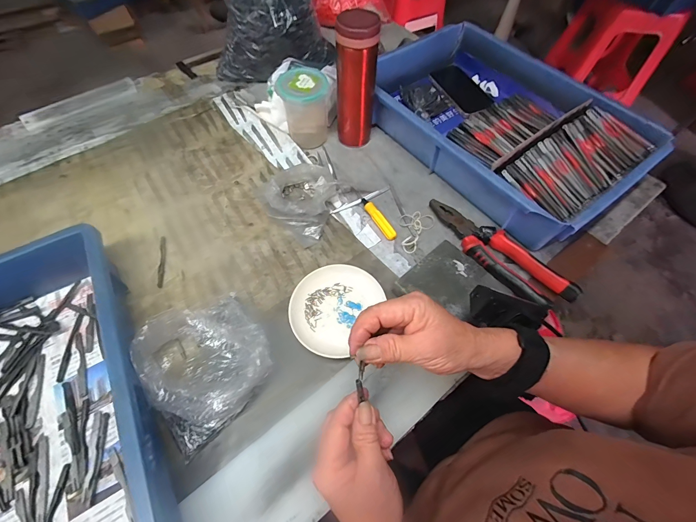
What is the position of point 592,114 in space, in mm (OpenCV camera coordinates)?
(388, -231, 506)

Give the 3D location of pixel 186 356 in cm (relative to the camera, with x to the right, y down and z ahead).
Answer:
(-19.4, 11.5, 38.5)

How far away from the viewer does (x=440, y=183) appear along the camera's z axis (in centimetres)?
52.7

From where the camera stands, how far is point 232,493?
0.308m

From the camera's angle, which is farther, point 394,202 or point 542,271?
point 394,202

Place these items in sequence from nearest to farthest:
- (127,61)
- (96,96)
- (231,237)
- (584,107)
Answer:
(231,237), (584,107), (96,96), (127,61)

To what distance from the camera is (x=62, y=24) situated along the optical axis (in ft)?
6.245

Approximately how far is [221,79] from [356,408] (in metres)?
0.686

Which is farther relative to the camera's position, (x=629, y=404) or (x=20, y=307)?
(x=20, y=307)

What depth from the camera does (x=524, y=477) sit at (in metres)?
0.265

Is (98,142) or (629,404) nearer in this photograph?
(629,404)

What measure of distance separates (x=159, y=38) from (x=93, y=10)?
35.3 centimetres

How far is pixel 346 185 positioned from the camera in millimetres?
526

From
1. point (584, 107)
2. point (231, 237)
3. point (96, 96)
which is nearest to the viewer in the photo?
point (231, 237)

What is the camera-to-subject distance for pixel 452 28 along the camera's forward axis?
643mm

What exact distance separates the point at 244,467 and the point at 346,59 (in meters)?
0.517

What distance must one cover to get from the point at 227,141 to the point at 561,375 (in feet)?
1.931

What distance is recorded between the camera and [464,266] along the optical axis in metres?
0.417

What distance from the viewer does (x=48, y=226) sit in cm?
47.3

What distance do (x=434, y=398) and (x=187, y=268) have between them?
362mm

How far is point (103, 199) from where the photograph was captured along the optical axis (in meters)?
0.502

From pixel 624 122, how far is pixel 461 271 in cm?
38.4

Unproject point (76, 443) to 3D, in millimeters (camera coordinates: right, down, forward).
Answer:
(-279, 188, 329)
